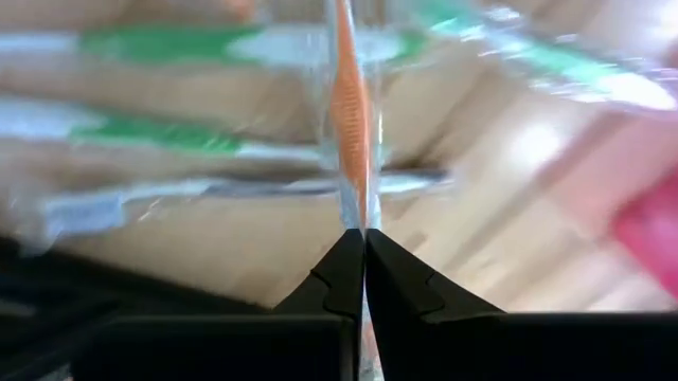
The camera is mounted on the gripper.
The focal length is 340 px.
depth of pixel (173, 203)
Measure in mm. Digits only. Answer: 155
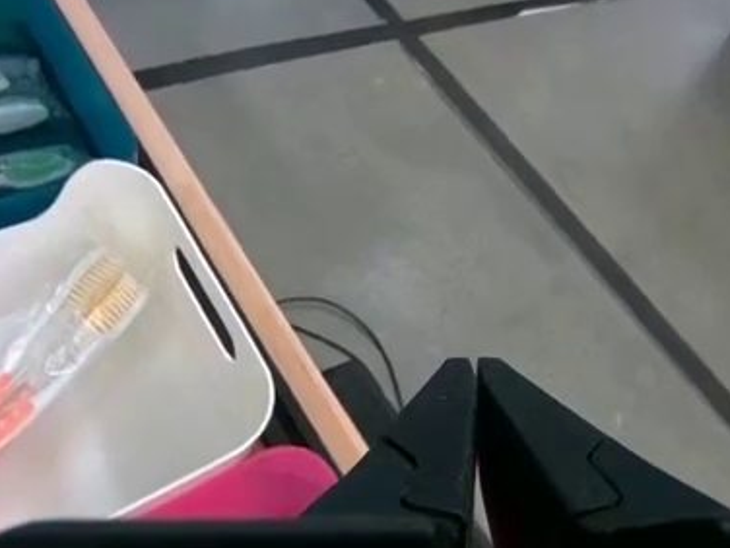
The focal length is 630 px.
depth of pixel (53, 346)
Measure in mm. Digits only. Answer: 268
